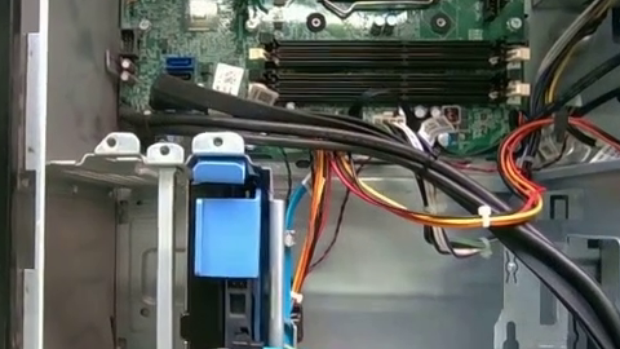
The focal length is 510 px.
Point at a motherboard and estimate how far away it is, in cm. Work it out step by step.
Position in the image: (373, 9)
Edges: (123, 25), (525, 25)
Size in the image = 525 − 123 = 402 px
Actual size ≈ 24.3 cm
Depth = focal length × actual size / size in the image = 510 × 24.3 / 402 = 30.8 cm
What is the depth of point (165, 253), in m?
0.175
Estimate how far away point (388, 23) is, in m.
0.306
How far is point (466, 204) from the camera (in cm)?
23.9
